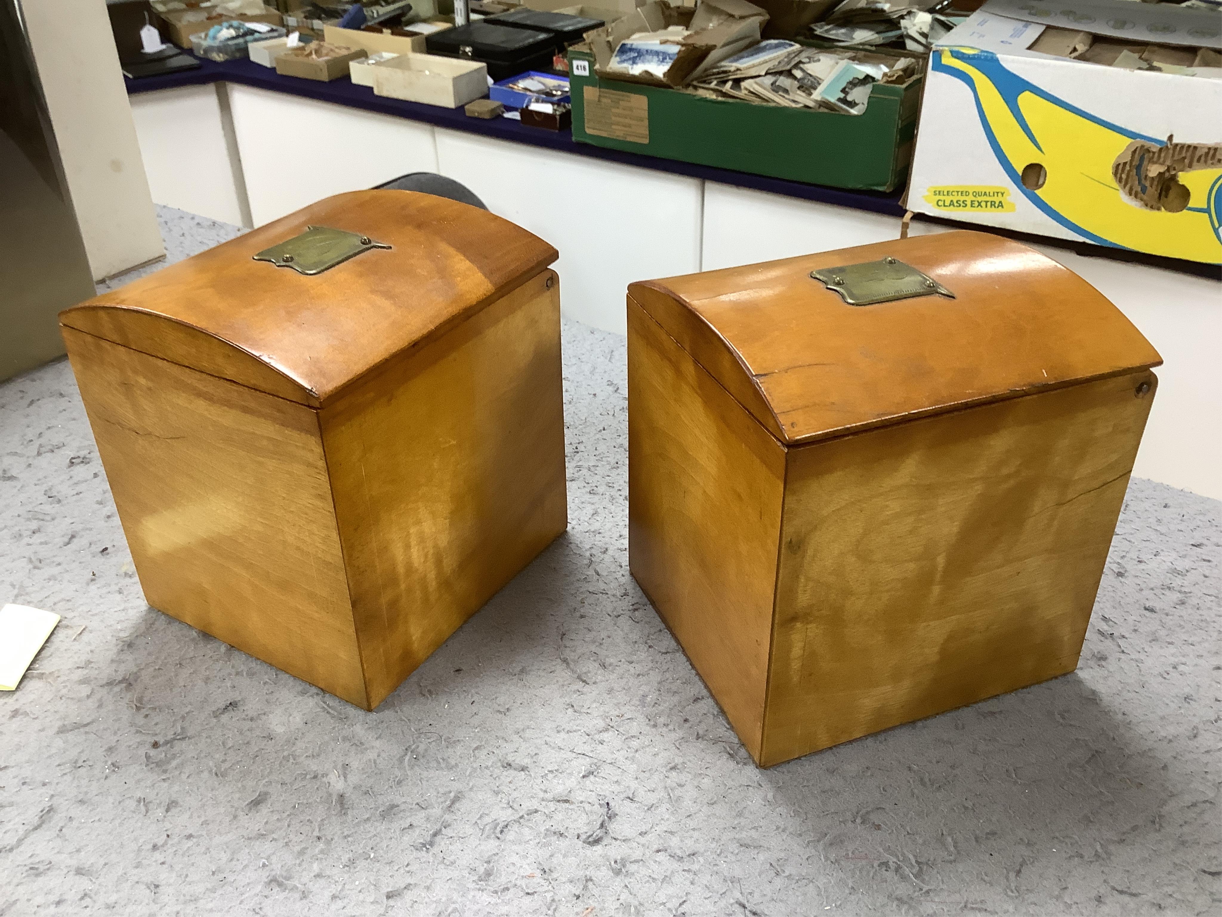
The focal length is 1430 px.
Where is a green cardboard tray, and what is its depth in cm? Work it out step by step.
Position in the image: (752, 131)
Endpoints: (573, 109), (910, 150)
Size in pixels = sqrt((910 - 573)^2 + (150 - 109)^2) = 339 px
Physical size: about 39.8 cm
Depth = focal length * physical size / size in pixels = 1430 * 39.8 / 339 = 167.9 cm
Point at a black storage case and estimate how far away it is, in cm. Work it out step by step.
Position in the image: (495, 47)
Endpoints: (424, 39), (554, 53)
Size in pixels = sqrt((554 - 424)^2 + (53 - 39)^2) = 131 px
Physical size: about 19.1 cm
Depth = focal length * physical size / size in pixels = 1430 * 19.1 / 131 = 208.5 cm
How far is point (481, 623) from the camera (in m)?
1.340
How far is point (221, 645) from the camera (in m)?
1.318
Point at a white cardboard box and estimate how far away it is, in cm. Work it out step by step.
Position in the image: (431, 80)
Endpoints: (374, 76), (487, 83)
Size in pixels = sqrt((487 - 374)^2 + (83 - 76)^2) = 113 px
Physical size: about 15.8 cm
Depth = focal length * physical size / size in pixels = 1430 * 15.8 / 113 = 199.9 cm
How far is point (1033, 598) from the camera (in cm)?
120.5
